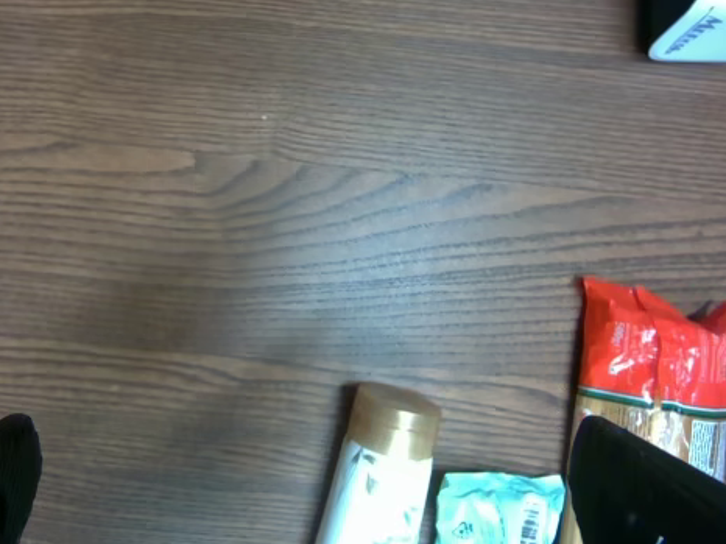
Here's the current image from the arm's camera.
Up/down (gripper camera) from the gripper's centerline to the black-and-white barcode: down
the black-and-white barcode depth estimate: 0.283 m
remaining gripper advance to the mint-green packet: 0.124 m
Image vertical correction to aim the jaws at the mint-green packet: down
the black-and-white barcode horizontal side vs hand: right
